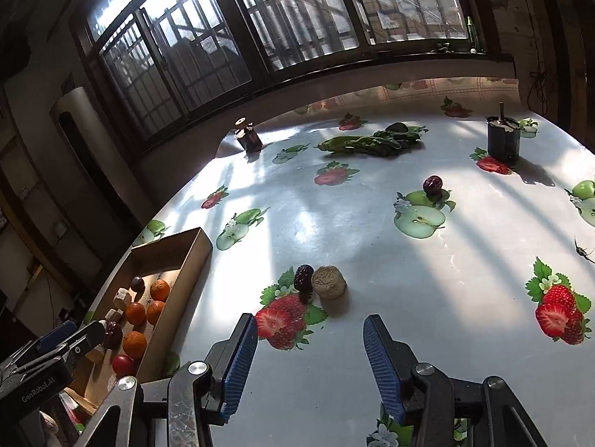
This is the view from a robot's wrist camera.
For my lab report, what is the width of the beige chunk near <327, 280>? No need to be exact.
roughly 3cm
Quick one: depth of the beige chunk near <327, 280>? No need to be exact.
roughly 23cm
Guess how far the dark red textured fruit near <302, 276> is from the lens. No need to be exact.
roughly 24cm
